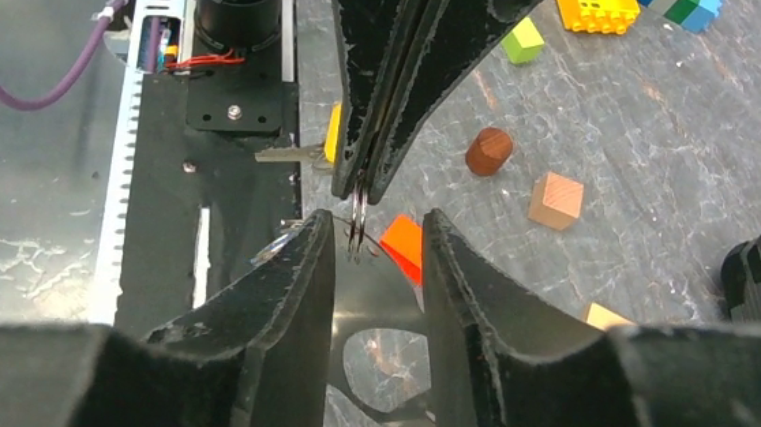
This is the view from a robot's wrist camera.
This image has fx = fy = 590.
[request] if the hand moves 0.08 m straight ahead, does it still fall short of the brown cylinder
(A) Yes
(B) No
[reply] A
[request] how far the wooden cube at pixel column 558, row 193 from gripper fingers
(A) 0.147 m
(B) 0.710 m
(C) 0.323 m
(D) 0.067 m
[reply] C
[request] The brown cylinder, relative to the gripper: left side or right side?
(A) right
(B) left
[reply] A
